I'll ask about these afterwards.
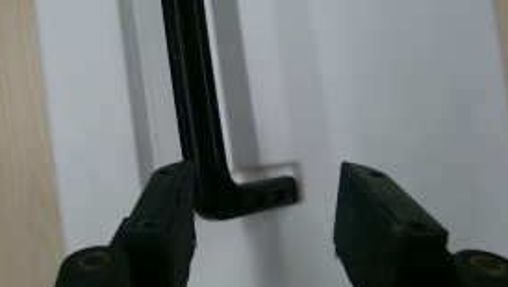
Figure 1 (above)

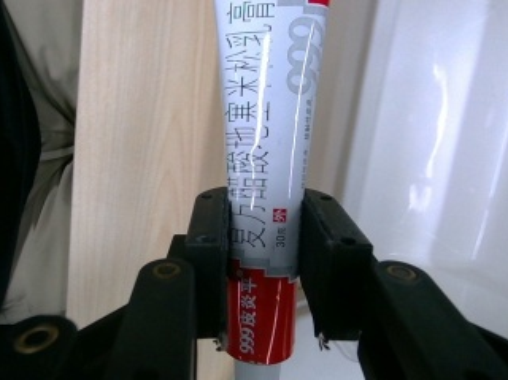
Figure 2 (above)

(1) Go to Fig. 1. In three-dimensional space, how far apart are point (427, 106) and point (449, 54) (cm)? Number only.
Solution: 2.1
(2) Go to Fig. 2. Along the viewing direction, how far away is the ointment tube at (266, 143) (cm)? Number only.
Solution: 8.9
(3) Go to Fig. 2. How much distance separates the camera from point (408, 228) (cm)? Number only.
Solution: 27.7
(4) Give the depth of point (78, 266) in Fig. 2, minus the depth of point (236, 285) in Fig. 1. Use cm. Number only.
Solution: 10.1
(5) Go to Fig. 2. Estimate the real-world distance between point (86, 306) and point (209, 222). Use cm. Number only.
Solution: 22.4
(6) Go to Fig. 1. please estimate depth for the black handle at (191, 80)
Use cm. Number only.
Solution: 14.3
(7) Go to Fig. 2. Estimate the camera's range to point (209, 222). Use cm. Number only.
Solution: 8.4
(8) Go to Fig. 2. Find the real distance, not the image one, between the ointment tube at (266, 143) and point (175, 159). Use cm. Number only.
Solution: 17.1
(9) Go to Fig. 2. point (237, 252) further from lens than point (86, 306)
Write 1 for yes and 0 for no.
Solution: 0
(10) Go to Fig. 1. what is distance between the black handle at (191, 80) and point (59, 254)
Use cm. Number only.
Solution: 21.4
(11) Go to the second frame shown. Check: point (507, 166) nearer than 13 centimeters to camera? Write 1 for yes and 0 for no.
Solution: 0
